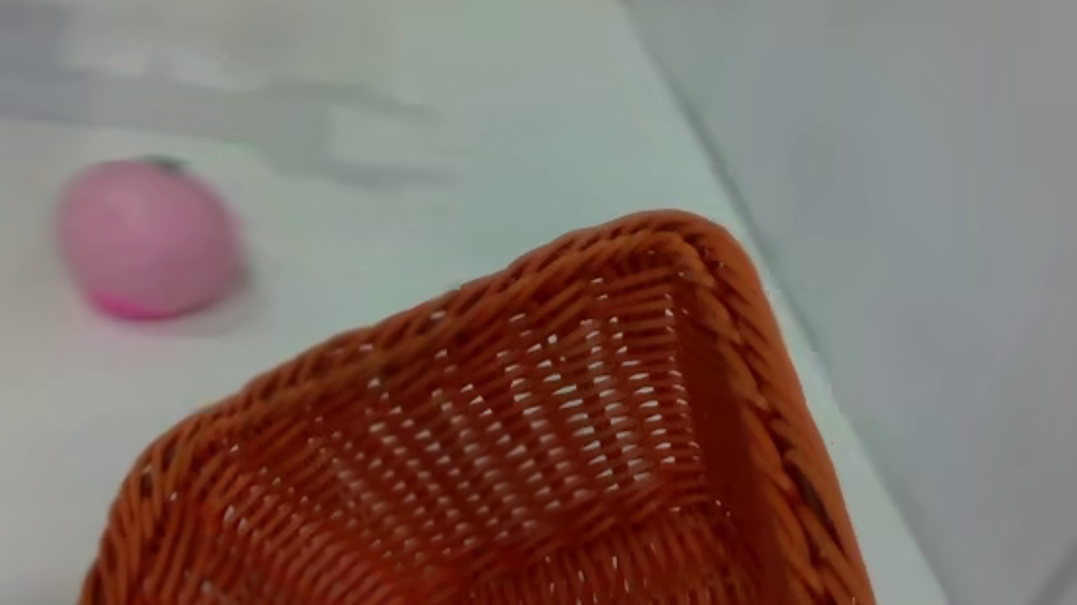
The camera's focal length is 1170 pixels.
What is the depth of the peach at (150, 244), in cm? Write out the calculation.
Actual size ≈ 6.3 cm
Edges: (129, 159), (169, 320)
Size in the image = sqrt((169 - 129)^2 + (320 - 159)^2) = 166 px
Distance = focal length * actual size / size in the image = 1170 * 6.3 / 166 = 44.4 cm
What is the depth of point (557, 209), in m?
0.59
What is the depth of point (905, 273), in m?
0.50
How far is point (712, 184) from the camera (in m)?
0.65
